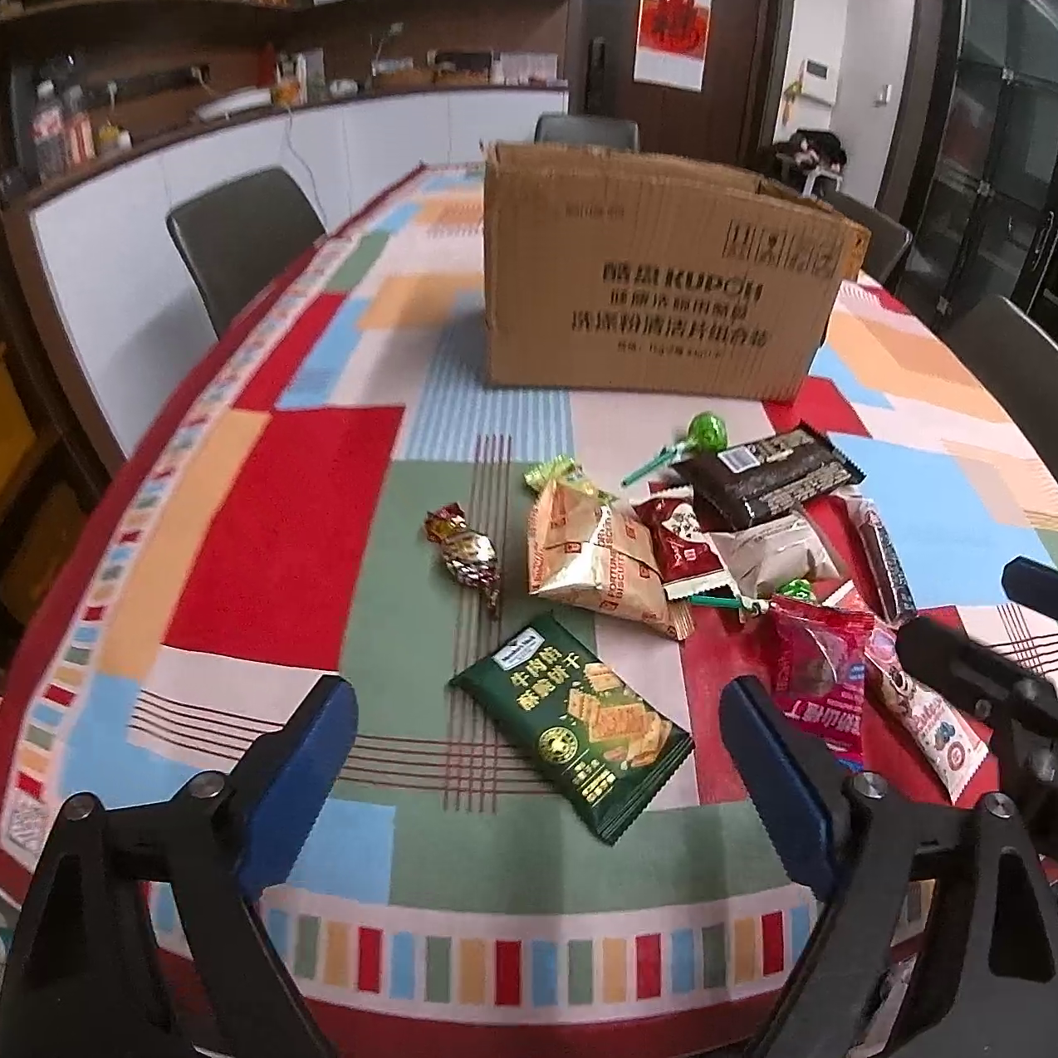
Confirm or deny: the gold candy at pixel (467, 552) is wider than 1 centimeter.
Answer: Yes.
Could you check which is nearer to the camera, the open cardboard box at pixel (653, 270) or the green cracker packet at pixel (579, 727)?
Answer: The green cracker packet.
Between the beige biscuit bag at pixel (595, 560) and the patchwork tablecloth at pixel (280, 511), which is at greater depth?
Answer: The patchwork tablecloth.
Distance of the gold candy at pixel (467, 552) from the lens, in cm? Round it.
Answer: 22 centimeters.
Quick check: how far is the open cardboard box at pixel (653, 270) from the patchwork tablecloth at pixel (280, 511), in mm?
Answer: 254 millimeters.
